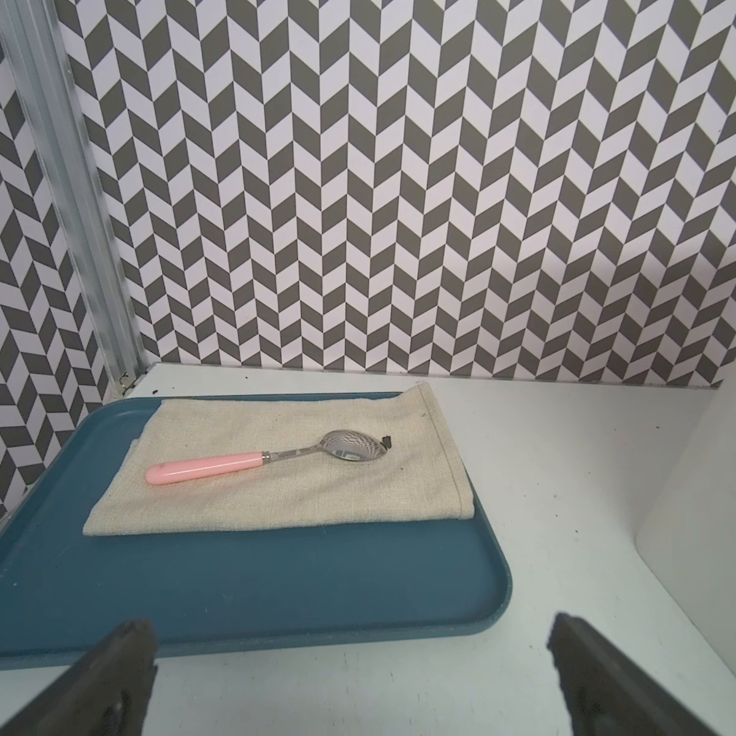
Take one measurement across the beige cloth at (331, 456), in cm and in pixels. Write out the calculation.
True size: about 26.4 cm
Opposite edges: (121, 468), (456, 450)
Apparent size = sqrt((456 - 121)^2 + (468 - 450)^2) = 335 px
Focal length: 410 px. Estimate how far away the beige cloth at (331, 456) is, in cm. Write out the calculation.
Depth = focal length * true size / apparent size = 410 * 26.4 / 335 = 32.3 cm
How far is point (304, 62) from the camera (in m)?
0.369
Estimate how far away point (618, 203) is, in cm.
41.4
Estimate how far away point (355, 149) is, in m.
0.402
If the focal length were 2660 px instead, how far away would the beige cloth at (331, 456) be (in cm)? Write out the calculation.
Depth = focal length * true size / apparent size = 2660 * 26.4 / 335 = 209.6 cm
